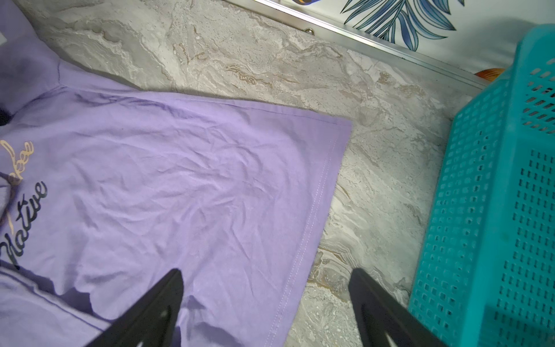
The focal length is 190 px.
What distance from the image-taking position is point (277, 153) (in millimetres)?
276

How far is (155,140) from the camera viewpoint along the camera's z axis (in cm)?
27.6

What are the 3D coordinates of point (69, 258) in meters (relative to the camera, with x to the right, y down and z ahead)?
(-0.259, 0.108, 0.252)

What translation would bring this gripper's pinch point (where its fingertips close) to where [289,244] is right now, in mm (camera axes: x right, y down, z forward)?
(27, 42, 163)

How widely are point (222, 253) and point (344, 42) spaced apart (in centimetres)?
34.9

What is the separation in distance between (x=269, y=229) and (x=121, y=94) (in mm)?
281

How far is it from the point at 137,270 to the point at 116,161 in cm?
14.0

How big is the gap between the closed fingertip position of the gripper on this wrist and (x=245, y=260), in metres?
0.17

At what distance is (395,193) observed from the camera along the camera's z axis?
26.9 cm

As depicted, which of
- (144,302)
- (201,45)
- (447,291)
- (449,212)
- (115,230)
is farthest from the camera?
(201,45)

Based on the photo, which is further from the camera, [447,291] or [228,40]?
[228,40]

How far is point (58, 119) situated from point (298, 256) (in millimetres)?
383

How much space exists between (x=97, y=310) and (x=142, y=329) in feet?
0.90

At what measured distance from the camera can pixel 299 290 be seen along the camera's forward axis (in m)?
0.25

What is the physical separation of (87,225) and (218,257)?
7.02 inches

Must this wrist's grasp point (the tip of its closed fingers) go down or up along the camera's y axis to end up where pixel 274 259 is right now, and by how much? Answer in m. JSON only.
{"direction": "down", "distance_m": 0.059}

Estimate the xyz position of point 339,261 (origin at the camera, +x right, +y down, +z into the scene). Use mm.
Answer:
(93, 113, 256)

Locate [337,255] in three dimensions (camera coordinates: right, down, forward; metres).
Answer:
(0.091, 0.105, 0.257)

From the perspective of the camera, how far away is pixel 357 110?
28.6cm

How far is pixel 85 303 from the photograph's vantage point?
246mm

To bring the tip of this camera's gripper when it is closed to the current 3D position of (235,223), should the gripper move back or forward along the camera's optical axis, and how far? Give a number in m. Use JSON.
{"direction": "forward", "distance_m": 0.166}

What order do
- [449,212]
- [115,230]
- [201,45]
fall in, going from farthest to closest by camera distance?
[201,45], [115,230], [449,212]

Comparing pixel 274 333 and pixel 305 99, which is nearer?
pixel 274 333

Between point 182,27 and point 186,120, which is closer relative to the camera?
point 186,120

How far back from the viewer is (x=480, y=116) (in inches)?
8.84

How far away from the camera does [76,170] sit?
0.879 ft

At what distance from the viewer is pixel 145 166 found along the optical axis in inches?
10.64
